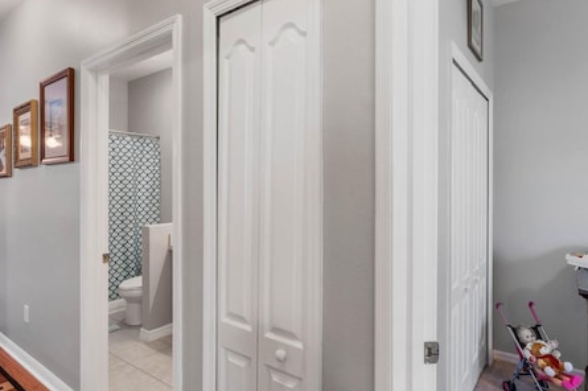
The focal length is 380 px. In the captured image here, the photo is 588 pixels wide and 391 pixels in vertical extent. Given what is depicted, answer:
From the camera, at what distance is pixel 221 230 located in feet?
4.89

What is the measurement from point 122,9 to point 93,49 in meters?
0.35

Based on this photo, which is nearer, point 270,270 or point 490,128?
point 270,270

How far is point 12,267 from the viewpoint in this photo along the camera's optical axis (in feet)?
9.55

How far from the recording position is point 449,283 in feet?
6.20

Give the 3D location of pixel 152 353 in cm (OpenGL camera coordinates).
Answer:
(-114, -127, -300)

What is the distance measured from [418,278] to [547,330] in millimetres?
2504

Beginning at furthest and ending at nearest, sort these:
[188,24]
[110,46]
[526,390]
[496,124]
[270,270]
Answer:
[496,124]
[526,390]
[110,46]
[188,24]
[270,270]

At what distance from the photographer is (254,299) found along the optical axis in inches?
54.5

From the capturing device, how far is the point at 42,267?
2542mm

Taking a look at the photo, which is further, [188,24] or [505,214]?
[505,214]

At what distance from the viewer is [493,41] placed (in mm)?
3010

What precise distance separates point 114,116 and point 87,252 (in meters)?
2.93

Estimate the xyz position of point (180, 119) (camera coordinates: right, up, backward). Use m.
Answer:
(-0.49, 0.32, -1.62)

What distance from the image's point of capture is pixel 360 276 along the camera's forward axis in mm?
1138

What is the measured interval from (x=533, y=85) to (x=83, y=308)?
3398 millimetres

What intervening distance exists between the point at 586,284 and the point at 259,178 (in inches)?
88.1

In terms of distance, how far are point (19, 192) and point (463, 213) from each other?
10.2 ft

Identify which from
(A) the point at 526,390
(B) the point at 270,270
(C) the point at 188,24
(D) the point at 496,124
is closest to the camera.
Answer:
(B) the point at 270,270

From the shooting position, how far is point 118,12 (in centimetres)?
197

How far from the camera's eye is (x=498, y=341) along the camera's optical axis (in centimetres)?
305

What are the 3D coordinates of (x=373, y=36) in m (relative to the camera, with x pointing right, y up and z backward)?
(0.22, 0.45, -1.11)

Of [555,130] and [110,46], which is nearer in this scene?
[110,46]
